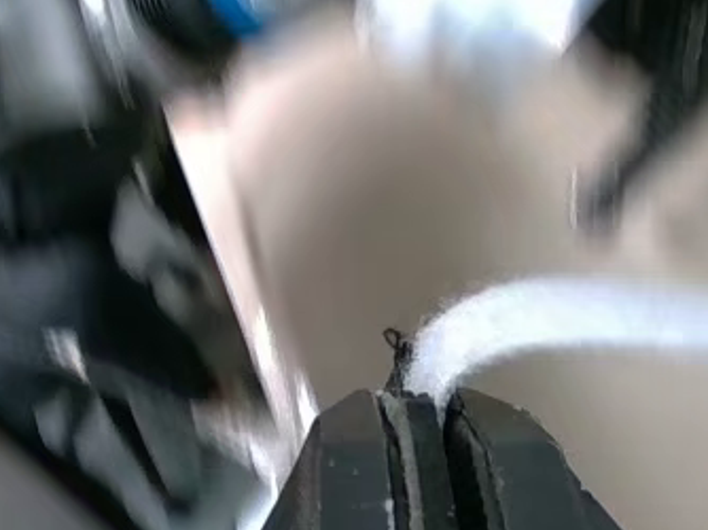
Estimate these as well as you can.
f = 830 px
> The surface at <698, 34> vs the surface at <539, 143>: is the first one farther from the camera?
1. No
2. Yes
1
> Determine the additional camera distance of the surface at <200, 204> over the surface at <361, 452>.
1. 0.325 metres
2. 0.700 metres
1
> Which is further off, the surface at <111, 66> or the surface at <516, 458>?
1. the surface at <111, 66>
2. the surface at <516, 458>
1
